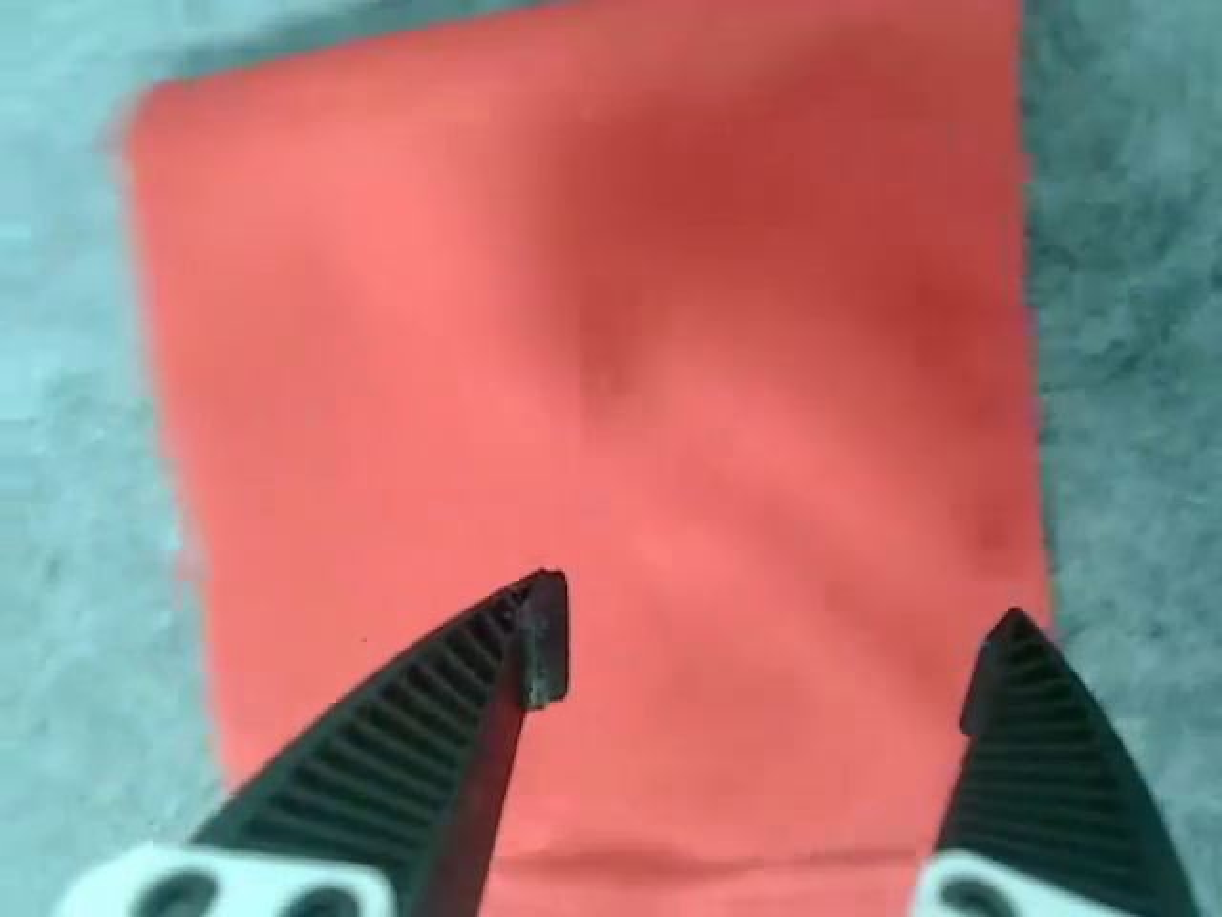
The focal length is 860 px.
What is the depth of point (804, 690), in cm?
16.6
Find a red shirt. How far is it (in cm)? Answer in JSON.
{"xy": [611, 344], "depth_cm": 15.6}
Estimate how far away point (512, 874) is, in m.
0.18
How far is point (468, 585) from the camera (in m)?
0.17
